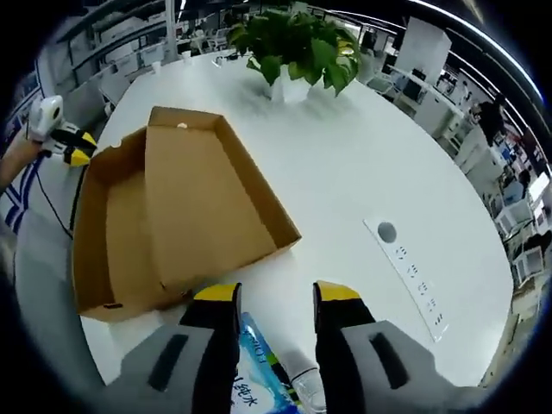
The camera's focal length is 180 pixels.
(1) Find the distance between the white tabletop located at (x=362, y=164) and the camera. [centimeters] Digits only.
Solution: 35.6
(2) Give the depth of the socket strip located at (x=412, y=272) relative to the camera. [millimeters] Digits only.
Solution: 231
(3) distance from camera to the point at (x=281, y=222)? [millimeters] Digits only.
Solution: 229
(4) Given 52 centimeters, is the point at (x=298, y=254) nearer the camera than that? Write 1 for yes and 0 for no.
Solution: 1
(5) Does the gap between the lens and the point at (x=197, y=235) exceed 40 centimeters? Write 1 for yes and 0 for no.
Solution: 0
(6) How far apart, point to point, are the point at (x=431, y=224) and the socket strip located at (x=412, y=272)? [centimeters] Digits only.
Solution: 13.4
